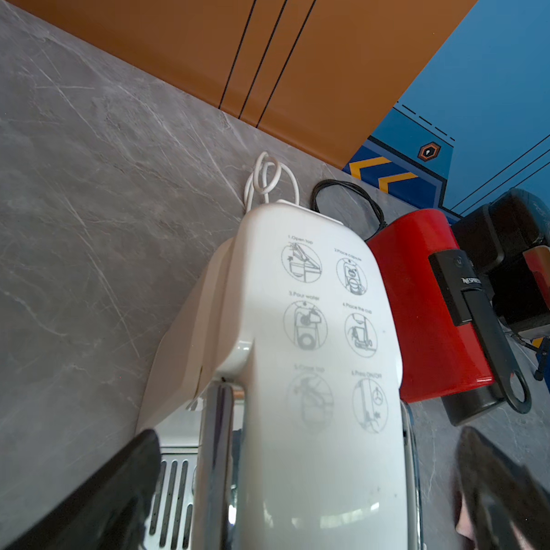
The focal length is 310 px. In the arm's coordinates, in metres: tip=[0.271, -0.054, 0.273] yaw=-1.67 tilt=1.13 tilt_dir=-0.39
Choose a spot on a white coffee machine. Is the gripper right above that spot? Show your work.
White coffee machine: pixel (272, 409)
Spot straight below the gripper: (280, 450)
Offset right in the picture ≈ -0.004 m
Offset up in the picture ≈ 0.013 m
Picture right, in the arm's axes = (cos(yaw), sin(yaw)) = (cos(-1.67), sin(-1.67)) = (-0.099, -0.995)
Picture up, in the arm's axes = (-sin(yaw), cos(yaw)) = (0.995, -0.099)
Move = offset right * picture right + offset up * picture up = -0.004 * (-0.099, -0.995) + 0.013 * (0.995, -0.099) = (0.013, 0.003) m
Target = tip + move = (0.271, -0.054) + (0.013, 0.003) = (0.284, -0.051) m
Length of the move = sqrt(0.013^2 + 0.003^2) = 0.013 m
Lined up (within 0.02 m)? 0.013 < 0.02, so yes
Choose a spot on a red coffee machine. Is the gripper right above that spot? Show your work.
Red coffee machine: pixel (459, 360)
Spot straight below the gripper: (280, 450)
Offset right in the picture ≈ 0.211 m
Offset up in the picture ≈ 0.082 m
Picture right, in the arm's axes = (cos(yaw), sin(yaw)) = (cos(-1.67), sin(-1.67)) = (-0.099, -0.995)
Picture up, in the arm's axes = (-sin(yaw), cos(yaw)) = (0.995, -0.099)
Move = offset right * picture right + offset up * picture up = 0.211 * (-0.099, -0.995) + 0.082 * (0.995, -0.099) = (0.061, -0.218) m
Target = tip + move = (0.271, -0.054) + (0.061, -0.218) = (0.332, -0.272) m
Length of the move = sqrt(0.061^2 + (-0.218)^2) = 0.226 m
Lined up (within 0.02 m)? 0.226 >= 0.02, so no
